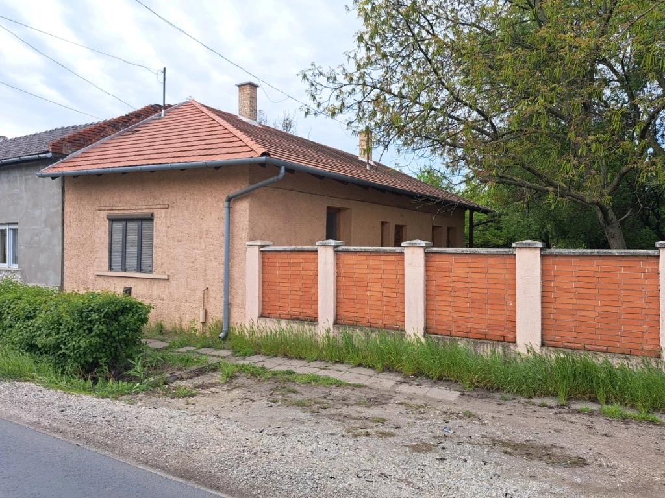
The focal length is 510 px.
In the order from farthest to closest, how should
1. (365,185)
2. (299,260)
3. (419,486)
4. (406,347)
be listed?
(365,185) → (299,260) → (406,347) → (419,486)

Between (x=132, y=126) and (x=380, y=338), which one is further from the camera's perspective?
(x=132, y=126)

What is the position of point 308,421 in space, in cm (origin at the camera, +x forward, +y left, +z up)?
(508, 24, -172)

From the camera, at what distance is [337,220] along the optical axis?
39.2 feet

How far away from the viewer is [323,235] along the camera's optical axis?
11039mm

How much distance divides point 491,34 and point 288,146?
4.64 m

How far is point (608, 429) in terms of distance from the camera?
4930 millimetres

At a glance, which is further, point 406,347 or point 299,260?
point 299,260

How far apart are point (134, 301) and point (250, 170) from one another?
3181 mm

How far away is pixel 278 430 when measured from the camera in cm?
481

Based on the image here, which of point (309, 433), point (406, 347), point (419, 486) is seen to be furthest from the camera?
point (406, 347)

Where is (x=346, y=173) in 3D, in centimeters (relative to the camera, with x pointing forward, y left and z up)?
(1090, -30, 161)

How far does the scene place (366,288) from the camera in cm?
801

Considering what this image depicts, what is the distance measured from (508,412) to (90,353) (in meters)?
5.20

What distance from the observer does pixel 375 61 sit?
9.91 m

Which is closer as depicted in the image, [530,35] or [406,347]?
[406,347]

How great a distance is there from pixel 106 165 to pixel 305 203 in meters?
4.11

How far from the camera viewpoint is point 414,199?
14891 mm

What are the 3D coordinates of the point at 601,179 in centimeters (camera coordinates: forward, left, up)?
(902, -474, 122)

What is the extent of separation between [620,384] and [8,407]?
6719 mm

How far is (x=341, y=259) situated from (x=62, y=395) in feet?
14.2

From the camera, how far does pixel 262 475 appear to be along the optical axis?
3.81 metres

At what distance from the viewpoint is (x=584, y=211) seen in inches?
501
